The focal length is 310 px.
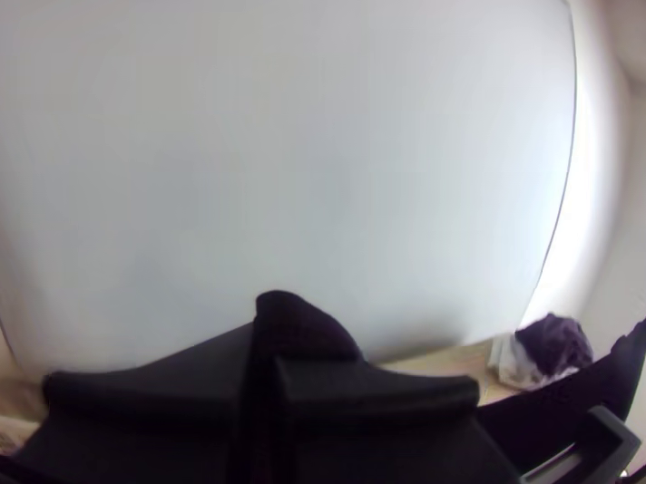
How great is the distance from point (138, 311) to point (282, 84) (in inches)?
22.38

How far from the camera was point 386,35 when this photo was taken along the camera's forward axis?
0.531 meters

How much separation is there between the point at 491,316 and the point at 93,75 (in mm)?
1341

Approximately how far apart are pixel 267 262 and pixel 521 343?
729mm

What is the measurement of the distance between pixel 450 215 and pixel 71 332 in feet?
3.304

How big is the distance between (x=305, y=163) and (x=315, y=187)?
0.053 meters

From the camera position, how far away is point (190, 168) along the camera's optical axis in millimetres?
525

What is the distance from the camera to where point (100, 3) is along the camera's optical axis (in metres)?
0.334

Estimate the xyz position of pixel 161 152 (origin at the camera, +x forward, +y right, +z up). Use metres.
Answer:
(0.496, -0.285, 0.166)

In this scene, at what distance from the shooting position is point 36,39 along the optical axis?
308 mm

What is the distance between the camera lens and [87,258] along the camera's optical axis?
20.39 inches

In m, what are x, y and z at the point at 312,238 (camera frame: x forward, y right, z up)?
(0.664, -0.022, 0.007)

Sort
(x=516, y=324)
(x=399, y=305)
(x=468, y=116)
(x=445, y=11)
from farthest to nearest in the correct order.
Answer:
(x=516, y=324) → (x=399, y=305) → (x=468, y=116) → (x=445, y=11)

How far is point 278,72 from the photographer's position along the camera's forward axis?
50.5 cm

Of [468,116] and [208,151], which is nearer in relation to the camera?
[208,151]

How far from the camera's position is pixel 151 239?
551 millimetres

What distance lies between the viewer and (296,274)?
0.685m

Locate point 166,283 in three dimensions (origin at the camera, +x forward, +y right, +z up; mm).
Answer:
(597, -327, -88)

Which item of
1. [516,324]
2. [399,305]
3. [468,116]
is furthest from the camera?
[516,324]

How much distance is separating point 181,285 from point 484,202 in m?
0.800

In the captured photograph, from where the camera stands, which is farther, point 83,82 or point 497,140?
point 497,140

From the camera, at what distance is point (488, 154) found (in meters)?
0.731

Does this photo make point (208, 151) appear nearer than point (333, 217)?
Yes
